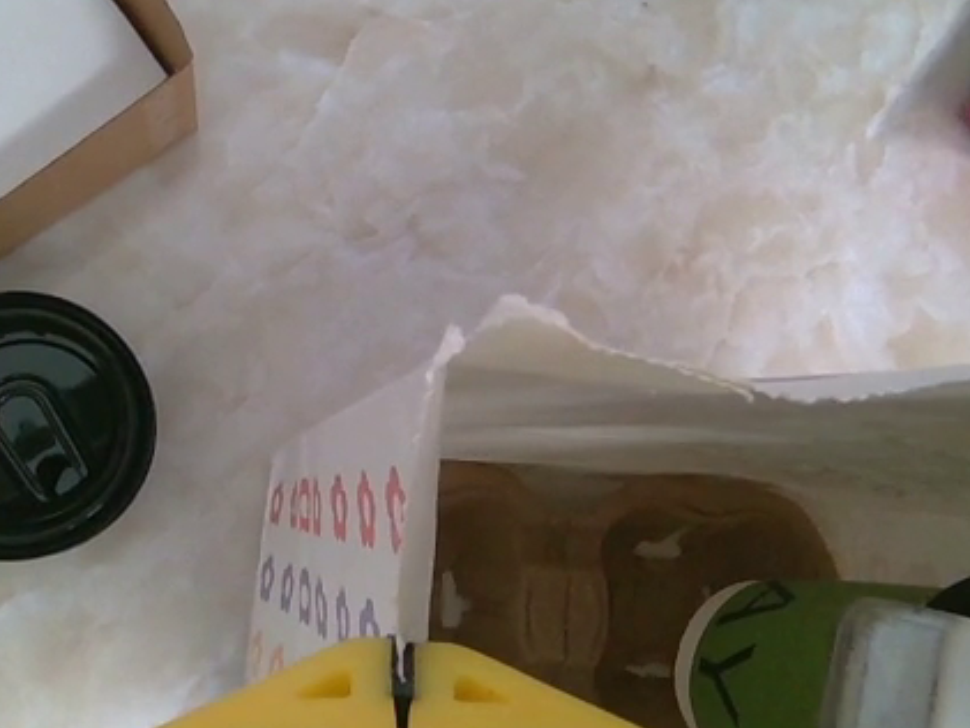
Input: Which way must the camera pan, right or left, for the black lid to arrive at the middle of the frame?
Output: left
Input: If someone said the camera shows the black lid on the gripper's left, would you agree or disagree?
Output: agree
